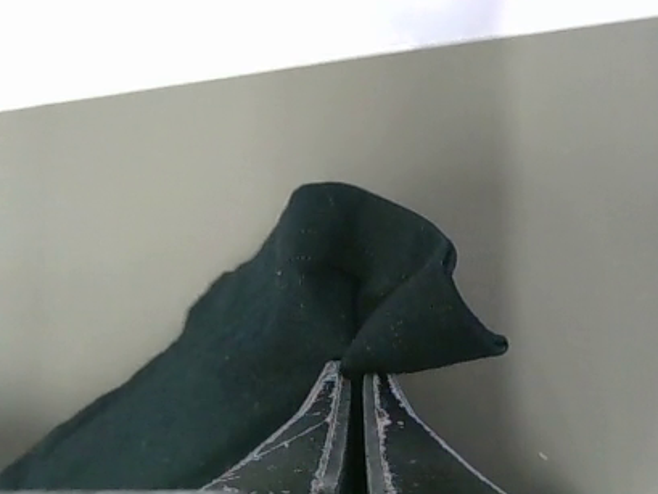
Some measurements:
foreground pick, the point at (47, 135) vs the point at (409, 393) ... The point at (409, 393)
the point at (116, 433) depth from viewpoint ... 24.7cm
the point at (473, 100) camera depth ... 22.8cm
the point at (68, 284) ↔ the point at (473, 100) distance ... 18.6cm
the point at (320, 280) depth (from camera) ... 15.7cm
direct distance the point at (116, 433)–the point at (409, 393) ... 11.7cm
